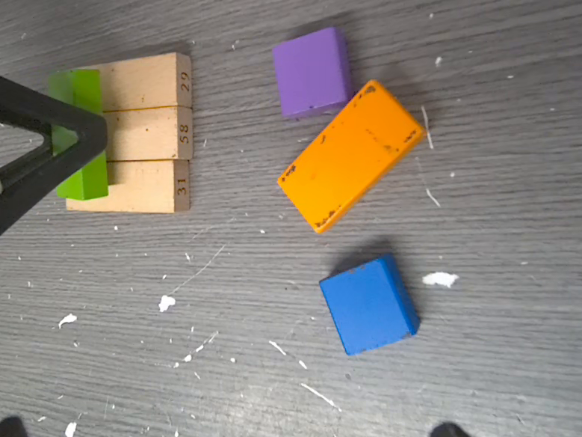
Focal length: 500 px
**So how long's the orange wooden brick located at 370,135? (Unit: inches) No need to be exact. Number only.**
2

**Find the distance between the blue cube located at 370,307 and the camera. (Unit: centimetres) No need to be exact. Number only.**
20

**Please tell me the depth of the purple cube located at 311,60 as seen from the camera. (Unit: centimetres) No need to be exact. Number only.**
21

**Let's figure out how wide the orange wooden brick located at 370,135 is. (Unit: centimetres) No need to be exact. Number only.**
3

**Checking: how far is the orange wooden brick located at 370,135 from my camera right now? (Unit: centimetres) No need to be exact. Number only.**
20

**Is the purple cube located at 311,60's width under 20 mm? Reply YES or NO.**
NO.

